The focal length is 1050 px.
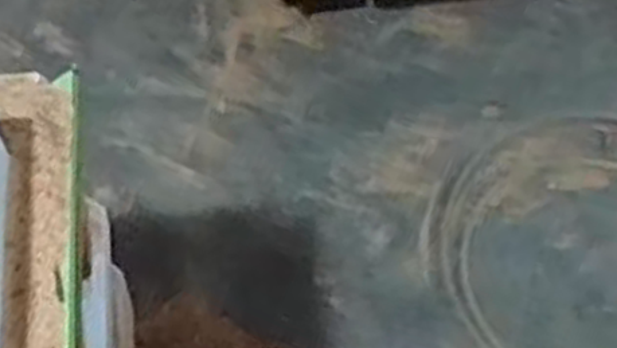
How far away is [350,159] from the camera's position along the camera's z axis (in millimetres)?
1765

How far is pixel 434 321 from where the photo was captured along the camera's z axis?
1602mm

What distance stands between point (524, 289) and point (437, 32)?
508 mm

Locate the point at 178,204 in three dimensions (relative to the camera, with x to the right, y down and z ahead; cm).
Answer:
(-21.2, 5.0, 169.1)

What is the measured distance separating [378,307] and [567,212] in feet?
1.12

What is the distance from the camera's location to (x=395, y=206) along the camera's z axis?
1.72 m

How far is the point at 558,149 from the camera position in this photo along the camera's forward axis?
5.816ft

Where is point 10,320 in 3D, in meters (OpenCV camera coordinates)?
(-0.238, 0.117, 0.825)

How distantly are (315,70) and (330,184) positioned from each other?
0.24 m

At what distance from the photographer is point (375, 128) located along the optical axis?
1.81 metres

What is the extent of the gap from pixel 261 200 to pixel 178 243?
152 millimetres

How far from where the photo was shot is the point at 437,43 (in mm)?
1890

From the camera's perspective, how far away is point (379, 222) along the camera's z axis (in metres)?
1.70

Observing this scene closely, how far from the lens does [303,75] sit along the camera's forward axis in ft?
6.08

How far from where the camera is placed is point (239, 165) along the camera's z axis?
68.83 inches

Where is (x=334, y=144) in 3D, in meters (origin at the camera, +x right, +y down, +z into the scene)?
(0.042, -0.051, 1.785)

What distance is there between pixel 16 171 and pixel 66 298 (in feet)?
0.43
